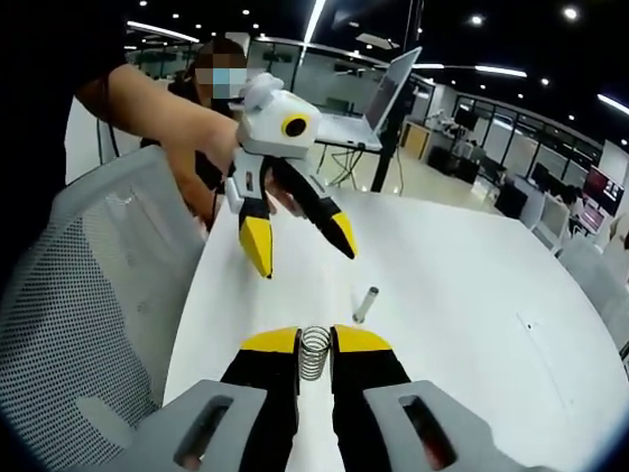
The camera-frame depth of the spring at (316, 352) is 0.115 m.
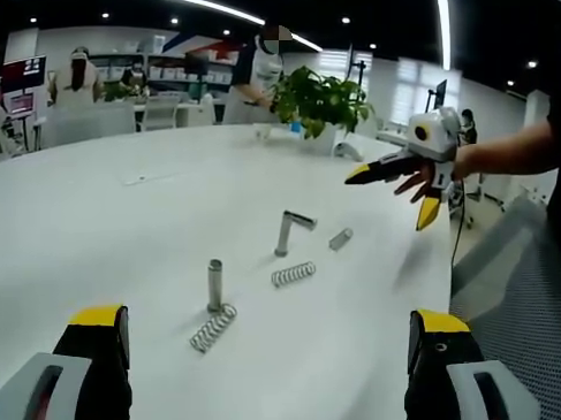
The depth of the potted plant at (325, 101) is 0.812 m.
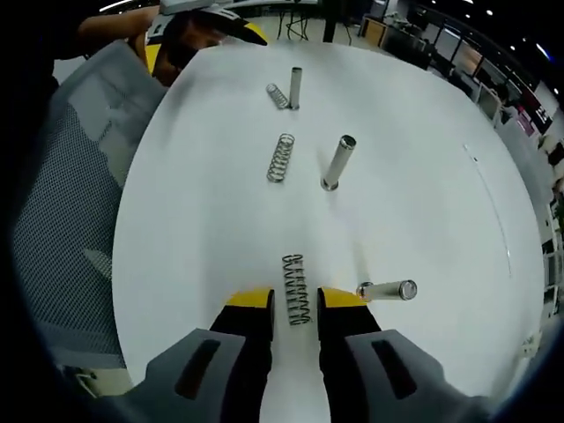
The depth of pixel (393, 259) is 0.140 m.
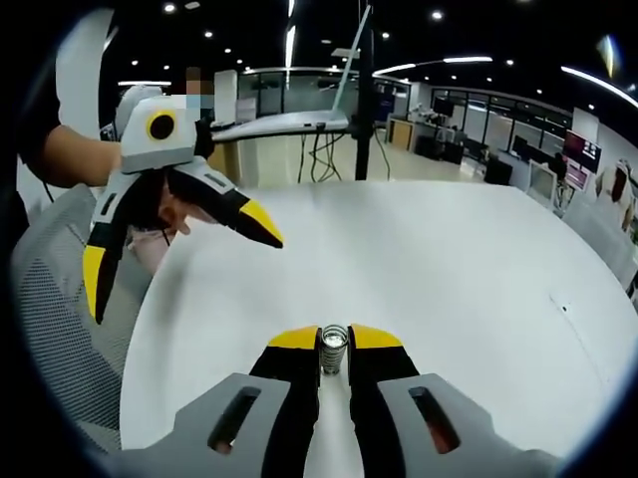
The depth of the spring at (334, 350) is 0.111 m.
